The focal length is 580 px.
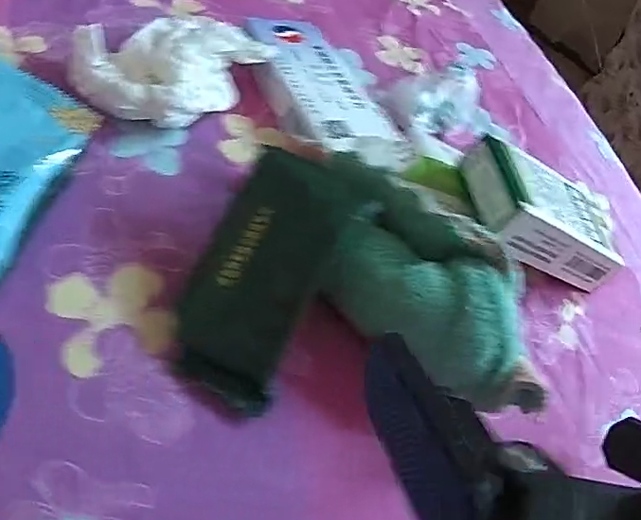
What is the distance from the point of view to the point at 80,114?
21.4cm

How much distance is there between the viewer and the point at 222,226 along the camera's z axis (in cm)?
20.5

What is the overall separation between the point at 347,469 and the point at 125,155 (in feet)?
0.514

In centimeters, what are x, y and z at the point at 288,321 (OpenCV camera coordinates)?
(-1.0, 2.1, 19.4)

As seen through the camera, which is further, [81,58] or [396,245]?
[81,58]

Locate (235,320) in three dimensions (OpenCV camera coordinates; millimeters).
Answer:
(-28, 21, 193)

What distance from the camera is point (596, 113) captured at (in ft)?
3.335

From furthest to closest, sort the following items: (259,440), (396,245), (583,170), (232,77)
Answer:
(583,170), (232,77), (396,245), (259,440)

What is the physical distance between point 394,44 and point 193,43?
0.590 feet

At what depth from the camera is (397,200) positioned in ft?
0.703

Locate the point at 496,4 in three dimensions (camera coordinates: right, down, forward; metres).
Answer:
(0.183, -0.239, 0.513)

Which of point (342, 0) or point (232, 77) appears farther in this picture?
point (342, 0)

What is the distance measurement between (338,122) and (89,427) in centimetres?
17.7

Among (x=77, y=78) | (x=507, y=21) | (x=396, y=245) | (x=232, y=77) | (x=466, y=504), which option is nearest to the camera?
(x=466, y=504)

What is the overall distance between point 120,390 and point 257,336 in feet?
0.160

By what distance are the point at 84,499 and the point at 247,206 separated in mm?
114

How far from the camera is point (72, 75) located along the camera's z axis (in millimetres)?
237

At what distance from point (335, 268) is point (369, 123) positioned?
0.097m

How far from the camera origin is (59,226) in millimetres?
204

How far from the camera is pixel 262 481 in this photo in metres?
0.183

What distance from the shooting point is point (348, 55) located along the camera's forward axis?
0.347 m

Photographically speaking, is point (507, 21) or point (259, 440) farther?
point (507, 21)

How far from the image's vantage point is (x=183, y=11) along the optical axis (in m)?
0.313
